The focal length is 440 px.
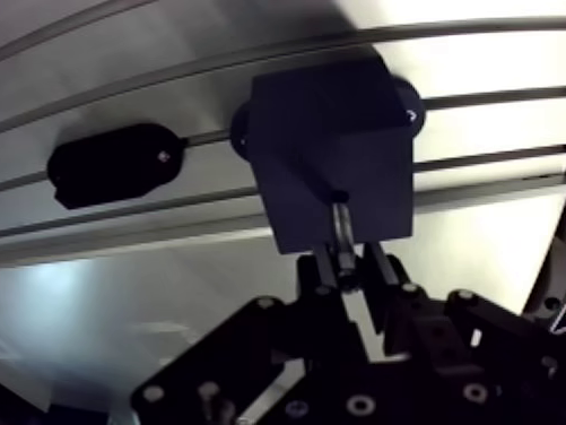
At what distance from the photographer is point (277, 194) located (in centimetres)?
20.9

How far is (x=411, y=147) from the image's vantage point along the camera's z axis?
18.8 cm

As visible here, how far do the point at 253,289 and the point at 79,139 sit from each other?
0.633ft

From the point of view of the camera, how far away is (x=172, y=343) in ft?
1.463

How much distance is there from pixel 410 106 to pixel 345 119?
69 millimetres

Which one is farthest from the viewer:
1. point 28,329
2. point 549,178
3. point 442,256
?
point 28,329

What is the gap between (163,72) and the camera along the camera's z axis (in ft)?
0.790

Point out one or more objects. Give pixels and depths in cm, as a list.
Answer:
- dark cube block [330,147]: 18.9 cm

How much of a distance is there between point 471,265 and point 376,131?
21.7 centimetres

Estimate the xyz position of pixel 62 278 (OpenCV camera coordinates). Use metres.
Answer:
(-0.206, 0.062, 0.365)

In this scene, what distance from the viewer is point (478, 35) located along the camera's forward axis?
215mm

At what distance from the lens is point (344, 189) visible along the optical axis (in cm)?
20.6

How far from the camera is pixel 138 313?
40.4cm

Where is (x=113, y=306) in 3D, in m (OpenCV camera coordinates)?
(-0.166, 0.093, 0.397)

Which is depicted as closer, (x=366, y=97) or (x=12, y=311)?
(x=366, y=97)

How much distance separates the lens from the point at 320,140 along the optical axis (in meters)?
0.188

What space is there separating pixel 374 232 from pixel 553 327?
0.319 m

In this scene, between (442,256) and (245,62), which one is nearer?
(245,62)
